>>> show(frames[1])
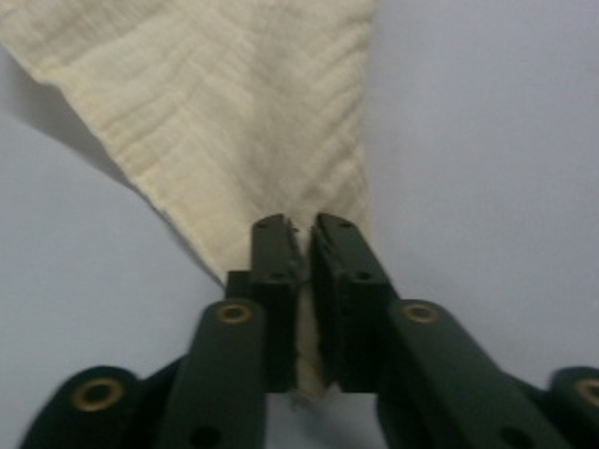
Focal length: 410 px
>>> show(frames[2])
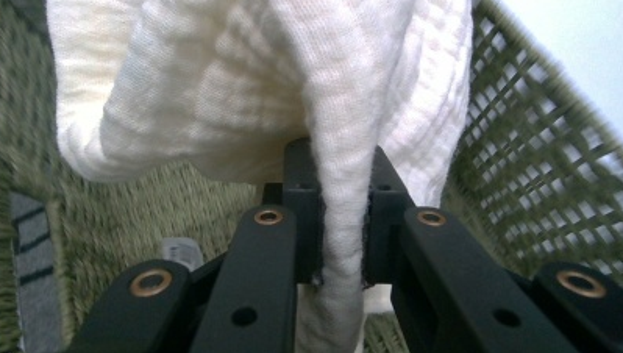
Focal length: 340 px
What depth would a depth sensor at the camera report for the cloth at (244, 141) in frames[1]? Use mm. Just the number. 133
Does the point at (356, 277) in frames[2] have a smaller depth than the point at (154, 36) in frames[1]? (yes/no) Yes
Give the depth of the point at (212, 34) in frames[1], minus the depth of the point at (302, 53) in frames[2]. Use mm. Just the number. 86
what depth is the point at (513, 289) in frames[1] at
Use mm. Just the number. 118
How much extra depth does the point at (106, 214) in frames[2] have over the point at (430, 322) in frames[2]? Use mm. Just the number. 174
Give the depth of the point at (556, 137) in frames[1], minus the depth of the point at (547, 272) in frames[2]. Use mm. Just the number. 84
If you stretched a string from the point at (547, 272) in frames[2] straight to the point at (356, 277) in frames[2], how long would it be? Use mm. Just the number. 41
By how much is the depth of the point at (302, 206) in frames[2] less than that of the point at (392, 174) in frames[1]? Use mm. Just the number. 51
